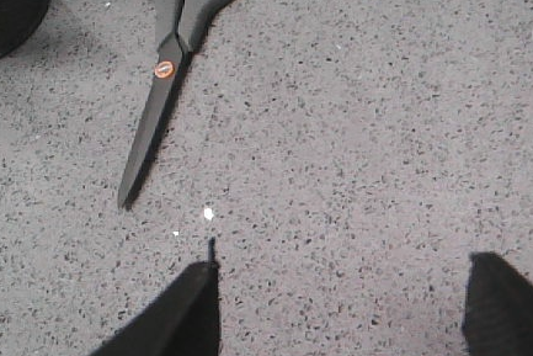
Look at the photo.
**teleop check: sideways distance from claw to the scissors?**
left by 9.0 cm

**remaining TCP advance to the scissors?**
26.3 cm

